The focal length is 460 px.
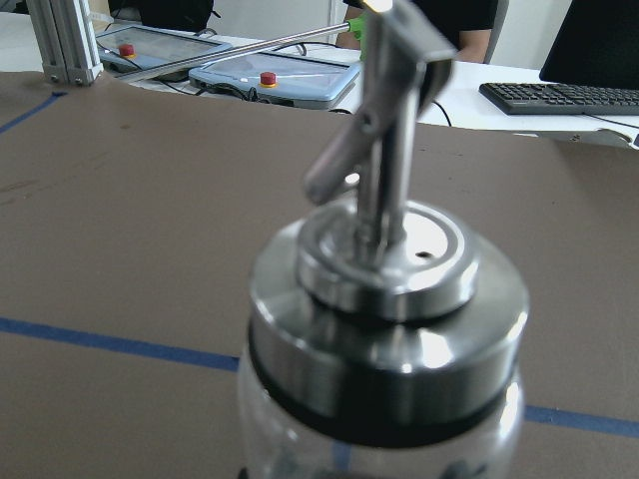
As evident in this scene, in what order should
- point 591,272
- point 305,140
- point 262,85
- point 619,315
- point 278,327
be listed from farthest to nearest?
point 262,85
point 305,140
point 591,272
point 619,315
point 278,327

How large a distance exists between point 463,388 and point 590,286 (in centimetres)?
26.1

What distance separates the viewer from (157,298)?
1.017 ft

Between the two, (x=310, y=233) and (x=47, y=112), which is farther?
(x=47, y=112)

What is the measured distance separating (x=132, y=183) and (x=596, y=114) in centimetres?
91.7

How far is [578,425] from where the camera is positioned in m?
0.26

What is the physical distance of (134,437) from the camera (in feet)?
0.76

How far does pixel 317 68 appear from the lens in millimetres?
955

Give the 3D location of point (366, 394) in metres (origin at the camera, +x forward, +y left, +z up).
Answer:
(0.143, -0.014, -0.049)

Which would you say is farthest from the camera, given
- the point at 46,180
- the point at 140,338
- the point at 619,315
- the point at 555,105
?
the point at 555,105

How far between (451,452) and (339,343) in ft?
0.21

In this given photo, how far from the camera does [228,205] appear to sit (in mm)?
406

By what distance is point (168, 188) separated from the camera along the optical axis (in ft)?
1.38

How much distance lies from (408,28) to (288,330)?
0.321 ft

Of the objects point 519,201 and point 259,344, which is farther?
point 519,201

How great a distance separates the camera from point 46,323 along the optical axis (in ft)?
0.94

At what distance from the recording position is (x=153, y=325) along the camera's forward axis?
292 millimetres

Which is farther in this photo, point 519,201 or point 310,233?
point 519,201

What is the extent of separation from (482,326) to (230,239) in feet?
0.82

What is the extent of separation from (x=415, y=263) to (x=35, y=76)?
658 millimetres

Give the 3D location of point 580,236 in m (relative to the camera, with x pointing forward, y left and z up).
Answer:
(0.407, -0.229, 0.002)

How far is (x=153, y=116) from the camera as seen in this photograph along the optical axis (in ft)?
1.79

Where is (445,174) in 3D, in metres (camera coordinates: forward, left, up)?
(0.481, -0.130, 0.067)
